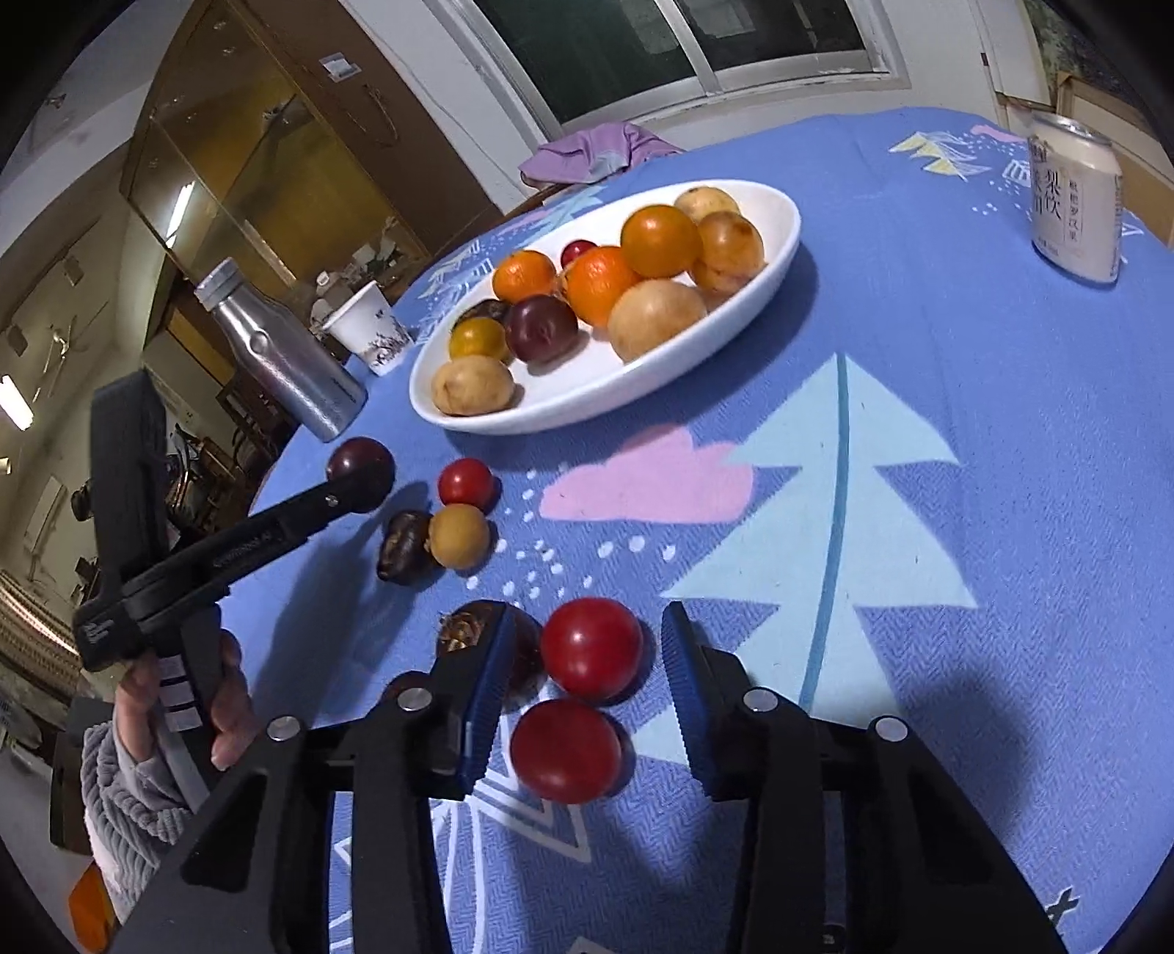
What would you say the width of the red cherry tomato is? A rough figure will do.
Somewhere near 3 centimetres.
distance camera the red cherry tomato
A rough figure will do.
I'd estimate 12 centimetres.
